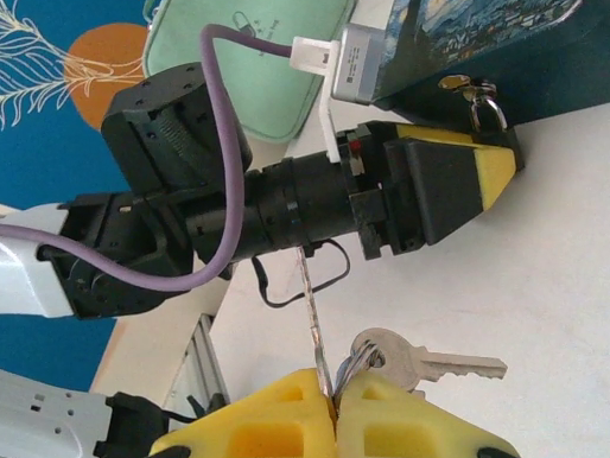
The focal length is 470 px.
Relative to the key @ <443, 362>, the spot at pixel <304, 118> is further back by 55.6 cm.
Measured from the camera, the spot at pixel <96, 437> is 43.0 cm away.
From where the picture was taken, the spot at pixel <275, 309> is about 54.5 cm away.
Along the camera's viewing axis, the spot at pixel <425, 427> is 7.0 cm out.
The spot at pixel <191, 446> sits 6.5 cm from the camera.
